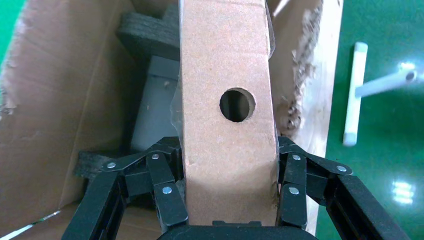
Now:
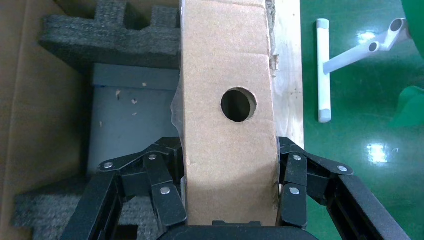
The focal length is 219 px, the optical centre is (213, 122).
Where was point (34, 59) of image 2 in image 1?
[111, 45]
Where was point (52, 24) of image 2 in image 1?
[129, 19]
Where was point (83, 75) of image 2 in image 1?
[140, 65]
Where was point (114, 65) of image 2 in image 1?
[168, 59]
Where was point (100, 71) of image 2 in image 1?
[156, 62]
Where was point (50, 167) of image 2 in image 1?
[104, 135]
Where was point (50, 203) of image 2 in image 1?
[102, 163]
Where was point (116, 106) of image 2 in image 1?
[163, 94]
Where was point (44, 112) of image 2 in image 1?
[108, 89]
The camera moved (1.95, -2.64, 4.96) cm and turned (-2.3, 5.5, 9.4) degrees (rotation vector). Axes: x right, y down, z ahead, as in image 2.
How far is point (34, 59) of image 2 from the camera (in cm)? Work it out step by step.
Same point in image 1: (111, 45)
Lens distortion: small
With the camera's turn undone = (111, 45) rotated by (2.3, -5.5, -9.4) degrees = (69, 51)
Shift in x = 69 - 34 = 35 px
Pixels from centre = 69 - 213 = -144 px
Depth = (focal length * move right - pixels from centre * move ahead) / shift = (219 * 1.95 - (-144) * 4.96) / 35 = (427.05 - (-714.24)) / 35 = 1141.29 / 35 = 32.6 cm
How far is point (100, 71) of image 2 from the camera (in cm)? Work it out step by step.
Same point in image 1: (156, 62)
Lens distortion: small
With the camera's turn undone = (156, 62) rotated by (2.3, -5.5, -9.4) degrees = (122, 63)
Shift in x = 122 - 100 = 22 px
Pixels from centre = 122 - 213 = -91 px
Depth = (focal length * move right - pixels from centre * move ahead) / shift = (219 * 1.95 - (-91) * 4.96) / 22 = (427.05 - (-451.36)) / 22 = 878.41 / 22 = 39.9 cm
